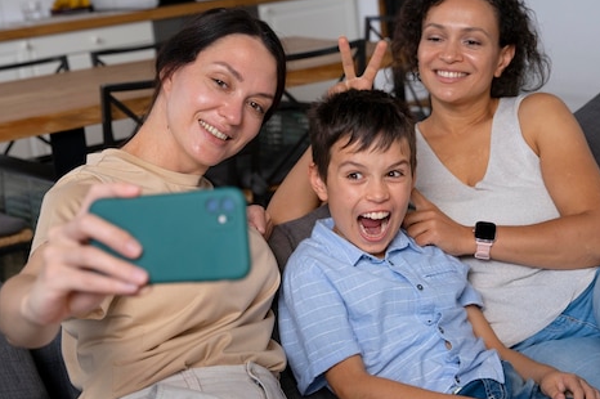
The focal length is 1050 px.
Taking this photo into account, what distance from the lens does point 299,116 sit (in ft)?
12.4

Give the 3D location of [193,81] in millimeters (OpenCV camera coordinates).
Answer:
(-173, -192, 1704)

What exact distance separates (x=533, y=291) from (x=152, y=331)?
83cm

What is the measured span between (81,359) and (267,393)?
29 centimetres

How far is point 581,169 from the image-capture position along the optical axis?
2051mm

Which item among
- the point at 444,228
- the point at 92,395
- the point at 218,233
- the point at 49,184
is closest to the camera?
the point at 218,233

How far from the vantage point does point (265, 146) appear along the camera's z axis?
380 cm

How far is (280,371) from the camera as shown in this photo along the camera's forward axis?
175 centimetres

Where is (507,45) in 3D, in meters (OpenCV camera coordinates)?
(0.44, -0.33, 2.23)

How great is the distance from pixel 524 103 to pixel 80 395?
1080mm

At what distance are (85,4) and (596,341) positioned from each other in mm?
4030

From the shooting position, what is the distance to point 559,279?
6.74 ft

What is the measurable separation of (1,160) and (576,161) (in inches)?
86.2

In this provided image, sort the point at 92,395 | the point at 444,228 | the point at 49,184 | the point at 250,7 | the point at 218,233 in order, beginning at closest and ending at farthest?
the point at 218,233 < the point at 92,395 < the point at 444,228 < the point at 49,184 < the point at 250,7

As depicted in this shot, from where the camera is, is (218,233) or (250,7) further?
(250,7)

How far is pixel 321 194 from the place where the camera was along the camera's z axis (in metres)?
1.93

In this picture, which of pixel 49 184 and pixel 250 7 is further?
pixel 250 7

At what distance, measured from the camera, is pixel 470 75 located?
2124 mm

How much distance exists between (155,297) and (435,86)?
0.86m

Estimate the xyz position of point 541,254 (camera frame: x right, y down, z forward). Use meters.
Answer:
(0.46, 0.10, 1.99)

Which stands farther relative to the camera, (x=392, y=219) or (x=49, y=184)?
(x=49, y=184)

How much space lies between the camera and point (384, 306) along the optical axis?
180cm

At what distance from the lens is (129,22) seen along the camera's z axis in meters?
5.07
